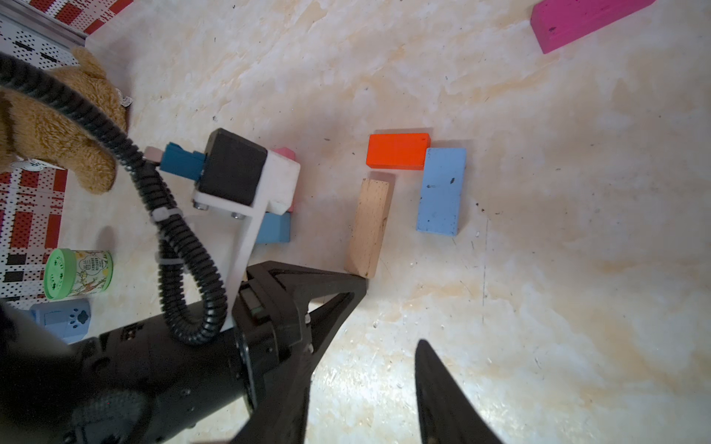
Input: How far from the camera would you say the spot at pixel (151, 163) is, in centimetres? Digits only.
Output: 10.6
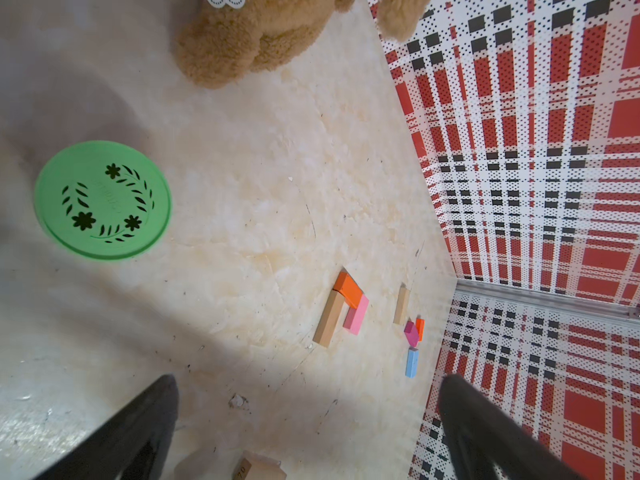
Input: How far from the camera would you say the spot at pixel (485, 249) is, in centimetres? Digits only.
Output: 83.4
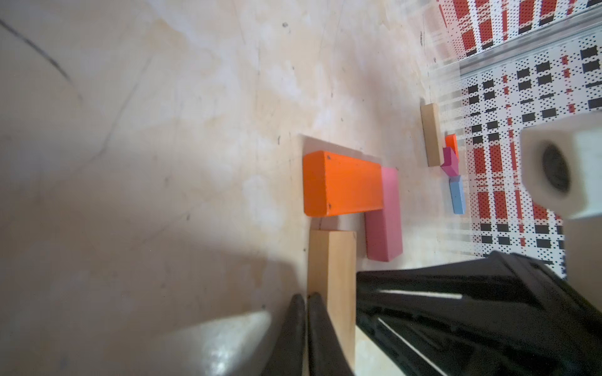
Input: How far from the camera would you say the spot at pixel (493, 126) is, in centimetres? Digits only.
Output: 57.6
